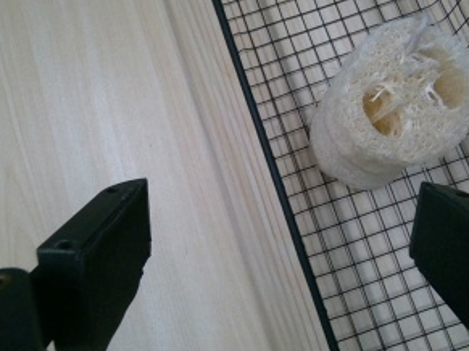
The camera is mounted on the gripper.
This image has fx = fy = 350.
Would the pale round loofah sponge go between two walls 10 cm apart? Reply YES or NO.
Answer:
YES
